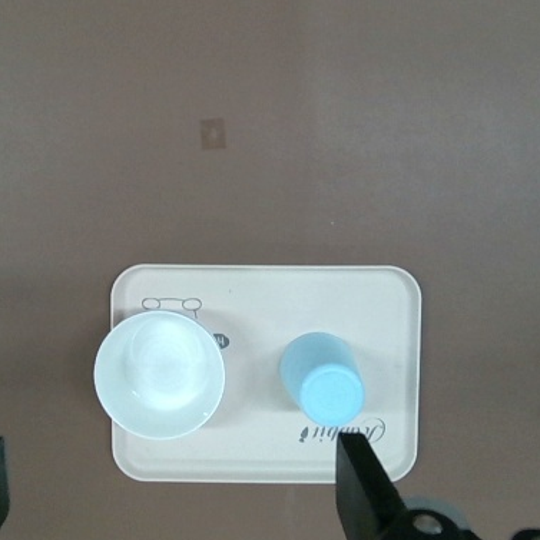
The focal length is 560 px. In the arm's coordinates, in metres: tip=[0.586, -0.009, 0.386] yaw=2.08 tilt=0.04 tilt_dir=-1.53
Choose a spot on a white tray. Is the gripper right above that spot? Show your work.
White tray: at (257, 440)
Going straight down, the gripper lands at: (212, 269)
Gap right in the image ≈ 0.041 m
Gap up in the image ≈ -0.174 m
Image right, in the arm's axes = (cos(yaw), sin(yaw)) = (cos(2.08), sin(2.08)) = (-0.487, 0.873)
Image up, in the arm's axes = (-sin(yaw), cos(yaw)) = (-0.873, -0.487)
Move = gap right * image right + gap up * image up = 0.041 * (-0.487, 0.873) + (-0.174) * (-0.873, -0.487) = (0.132, 0.121) m
Target = tip + move = (0.586, -0.009) + (0.132, 0.121) = (0.718, 0.112) m
Length of the move = sqrt(0.132^2 + 0.121^2) = 0.179 m
Lined up (within 0.02 m)? 0.179 >= 0.02, so no
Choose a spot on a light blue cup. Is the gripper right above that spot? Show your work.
Light blue cup: at (317, 368)
Going straight down, the gripper lands at: (212, 269)
Gap right in the image ≈ 0.089 m
Gap up in the image ≈ -0.074 m
Image right, in the arm's axes = (cos(yaw), sin(yaw)) = (cos(2.08), sin(2.08)) = (-0.487, 0.873)
Image up, in the arm's axes = (-sin(yaw), cos(yaw)) = (-0.873, -0.487)
Move = gap right * image right + gap up * image up = 0.089 * (-0.487, 0.873) + (-0.074) * (-0.873, -0.487) = (0.021, 0.114) m
Target = tip + move = (0.586, -0.009) + (0.021, 0.114) = (0.607, 0.105) m
Length of the move = sqrt(0.021^2 + 0.114^2) = 0.116 m
Lined up (within 0.02 m)? 0.116 >= 0.02, so no
